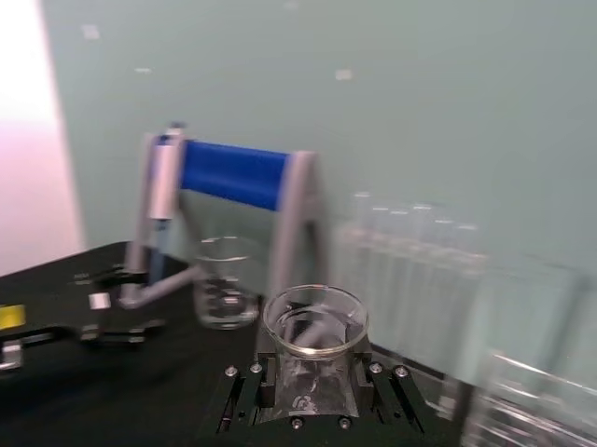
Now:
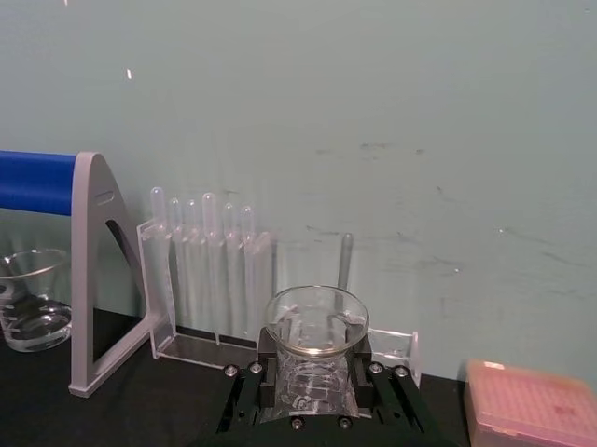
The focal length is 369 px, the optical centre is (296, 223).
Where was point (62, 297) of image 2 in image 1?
[248, 285]
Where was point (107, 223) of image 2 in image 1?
[306, 222]
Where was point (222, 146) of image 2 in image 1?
[434, 153]
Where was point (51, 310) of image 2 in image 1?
[239, 294]
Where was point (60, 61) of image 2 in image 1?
[276, 63]
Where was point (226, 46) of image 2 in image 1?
[460, 42]
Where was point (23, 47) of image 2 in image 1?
[246, 52]
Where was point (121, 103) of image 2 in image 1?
[329, 104]
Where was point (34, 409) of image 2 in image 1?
hidden
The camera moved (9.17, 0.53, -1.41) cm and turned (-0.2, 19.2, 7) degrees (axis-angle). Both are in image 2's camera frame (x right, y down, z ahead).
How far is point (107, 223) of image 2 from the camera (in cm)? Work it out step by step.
Same point in image 1: (306, 222)
Lens distortion: small
Corrected for the turn = (306, 222) rotated by (0.2, -19.2, -7) degrees = (179, 227)
Parallax in x = 179 − 107 = 72 px
Pixels from centre = 179 − 296 = -117 px
Depth = (focal length × move right − pixels from centre × move ahead) ÷ parallax = (369 × 9.17 − (-117) × (-1.41)) ÷ 72 = (3383.73 − 164.97) ÷ 72 = 3218.76 ÷ 72 = 44.7 cm
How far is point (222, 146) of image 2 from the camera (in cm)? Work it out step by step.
Same point in image 1: (434, 153)
Lens distortion: small
Corrected for the turn = (434, 153) rotated by (0.2, -19.2, -7) degrees = (296, 148)
Parallax in x = 296 − 222 = 74 px
Pixels from centre = 296 − 296 = 0 px
Depth = (focal length × move right − pixels from centre × move ahead) ÷ parallax = (369 × 9.17 − 0 × (-1.41)) ÷ 74 = (3383.73 − 0) ÷ 74 = 3383.73 ÷ 74 = 45.7 cm
